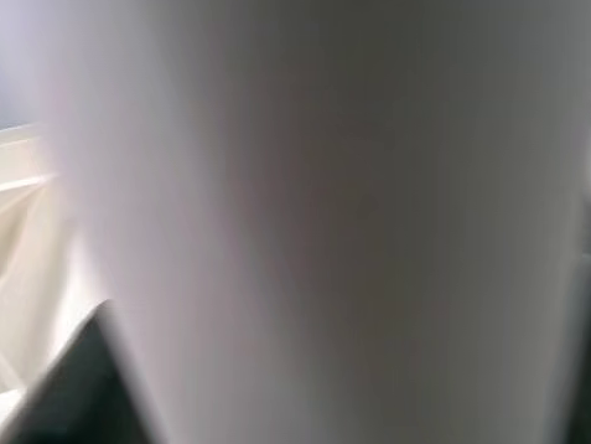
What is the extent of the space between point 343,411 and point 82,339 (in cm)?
4.1

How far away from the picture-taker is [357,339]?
2.35 inches

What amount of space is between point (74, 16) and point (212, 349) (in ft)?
0.14

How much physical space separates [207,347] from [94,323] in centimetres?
2.3

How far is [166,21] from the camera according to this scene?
47 millimetres

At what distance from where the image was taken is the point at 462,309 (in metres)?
0.06

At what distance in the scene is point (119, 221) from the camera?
0.209 ft

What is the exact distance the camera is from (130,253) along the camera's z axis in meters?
0.07

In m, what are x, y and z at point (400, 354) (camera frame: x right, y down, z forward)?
(0.013, 0.016, 0.061)

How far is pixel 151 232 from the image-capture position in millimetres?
62

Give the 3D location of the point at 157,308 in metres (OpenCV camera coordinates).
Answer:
(-0.019, 0.012, 0.069)

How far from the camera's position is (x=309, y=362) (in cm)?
6.2

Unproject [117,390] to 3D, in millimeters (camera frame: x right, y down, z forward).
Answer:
(-26, 24, 72)

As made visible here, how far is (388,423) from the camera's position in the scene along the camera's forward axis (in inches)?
2.59

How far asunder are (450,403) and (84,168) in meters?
0.06

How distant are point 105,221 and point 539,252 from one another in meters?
0.05

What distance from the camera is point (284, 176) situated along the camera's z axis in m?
0.05
